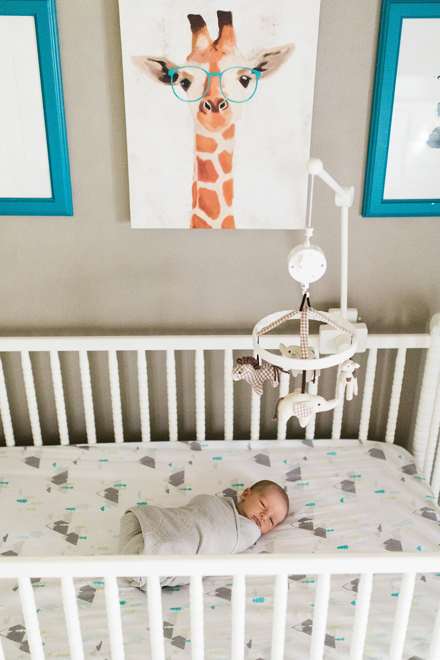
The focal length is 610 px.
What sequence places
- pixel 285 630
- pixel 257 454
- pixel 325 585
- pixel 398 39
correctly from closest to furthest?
pixel 325 585, pixel 285 630, pixel 398 39, pixel 257 454

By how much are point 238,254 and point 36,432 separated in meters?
0.83

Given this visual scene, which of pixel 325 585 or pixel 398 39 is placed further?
pixel 398 39

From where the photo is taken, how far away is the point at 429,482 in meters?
1.80

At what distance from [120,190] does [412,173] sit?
0.80 meters

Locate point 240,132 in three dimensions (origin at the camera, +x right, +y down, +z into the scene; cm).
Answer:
(5, -52, 161)

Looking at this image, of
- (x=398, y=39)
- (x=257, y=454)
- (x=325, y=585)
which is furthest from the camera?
(x=257, y=454)

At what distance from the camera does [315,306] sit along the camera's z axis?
1840mm

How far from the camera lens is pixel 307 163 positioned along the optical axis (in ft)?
3.95

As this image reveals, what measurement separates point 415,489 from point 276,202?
0.87 metres

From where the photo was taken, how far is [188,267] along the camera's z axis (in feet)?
5.86

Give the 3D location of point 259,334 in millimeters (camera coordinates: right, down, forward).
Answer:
(83, 9, 1298)

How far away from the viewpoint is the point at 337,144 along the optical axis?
1657 millimetres

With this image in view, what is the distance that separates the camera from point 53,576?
104cm

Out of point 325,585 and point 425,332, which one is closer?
point 325,585

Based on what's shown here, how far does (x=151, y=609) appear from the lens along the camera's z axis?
42.4 inches

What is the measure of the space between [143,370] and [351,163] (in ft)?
2.73

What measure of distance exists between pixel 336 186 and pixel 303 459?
33.1 inches

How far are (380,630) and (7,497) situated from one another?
3.31 ft

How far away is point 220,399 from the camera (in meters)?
1.94

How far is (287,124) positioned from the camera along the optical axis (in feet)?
5.24

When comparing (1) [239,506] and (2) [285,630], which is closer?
(2) [285,630]

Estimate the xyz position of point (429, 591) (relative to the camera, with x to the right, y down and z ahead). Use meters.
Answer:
(0.47, 0.59, 1.37)
